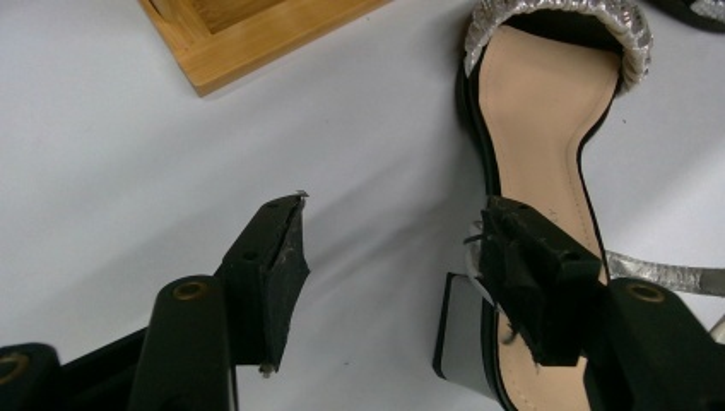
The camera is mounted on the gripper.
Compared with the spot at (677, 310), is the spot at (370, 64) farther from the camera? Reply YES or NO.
YES
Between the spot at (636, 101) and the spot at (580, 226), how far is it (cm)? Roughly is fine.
13 cm
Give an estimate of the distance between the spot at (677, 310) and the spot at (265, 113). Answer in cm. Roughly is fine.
17 cm
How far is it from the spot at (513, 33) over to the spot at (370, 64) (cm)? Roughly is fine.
8 cm
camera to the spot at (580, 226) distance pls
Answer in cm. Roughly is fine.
15 cm
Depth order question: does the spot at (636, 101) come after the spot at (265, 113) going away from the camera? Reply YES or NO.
YES
